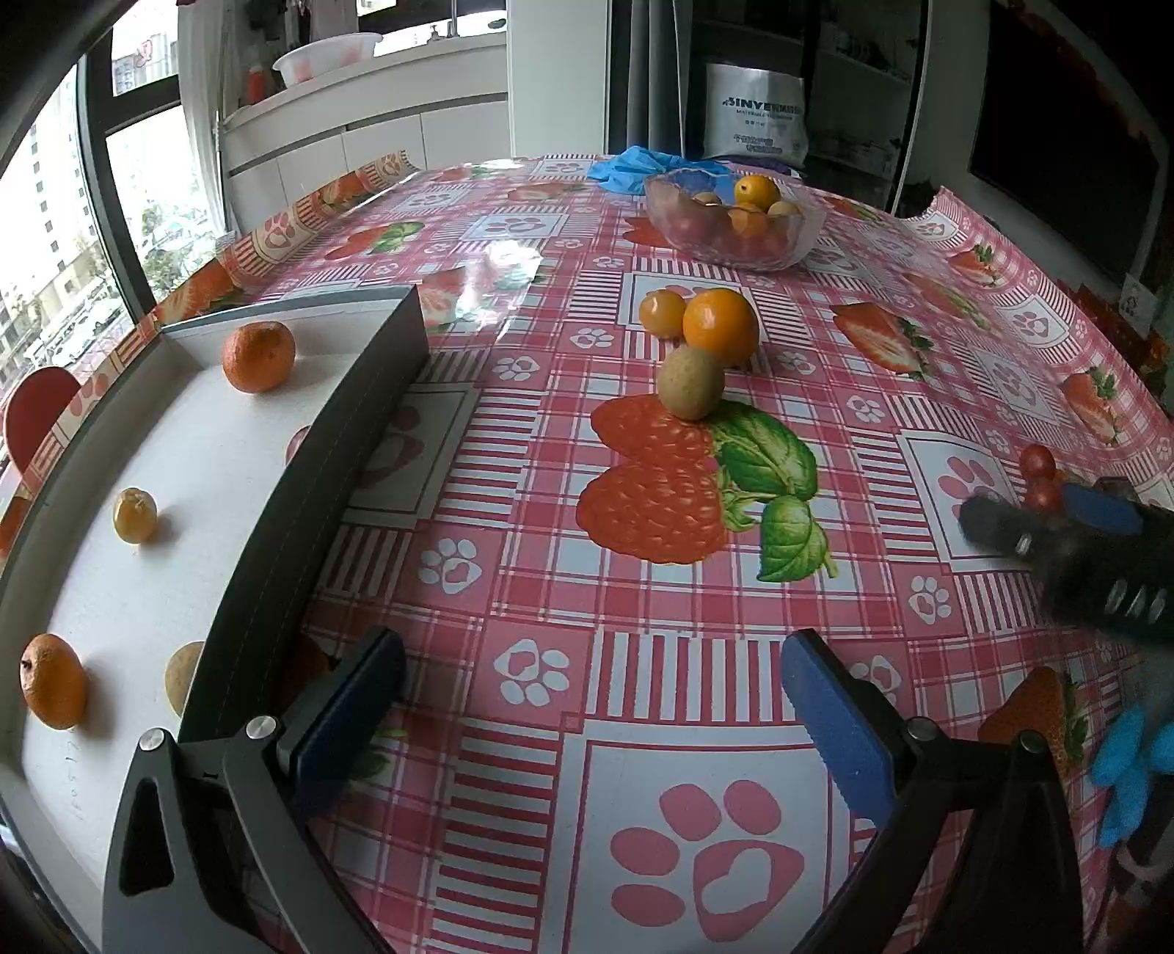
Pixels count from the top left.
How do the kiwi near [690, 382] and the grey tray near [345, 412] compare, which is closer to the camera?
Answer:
Between the kiwi near [690, 382] and the grey tray near [345, 412], the lens is nearest to the grey tray.
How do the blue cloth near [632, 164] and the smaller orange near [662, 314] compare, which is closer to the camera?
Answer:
Between the blue cloth near [632, 164] and the smaller orange near [662, 314], the lens is nearest to the smaller orange.
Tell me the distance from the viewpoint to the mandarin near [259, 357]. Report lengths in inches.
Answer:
From the lens, the mandarin near [259, 357] is about 6.2 inches away.
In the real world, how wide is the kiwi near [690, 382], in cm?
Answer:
To fit around the kiwi near [690, 382], the fingers should spread 2.4 centimeters.
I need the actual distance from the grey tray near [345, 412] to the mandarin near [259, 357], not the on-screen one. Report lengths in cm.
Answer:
The distance separating the grey tray near [345, 412] and the mandarin near [259, 357] is roughly 8.5 centimeters.
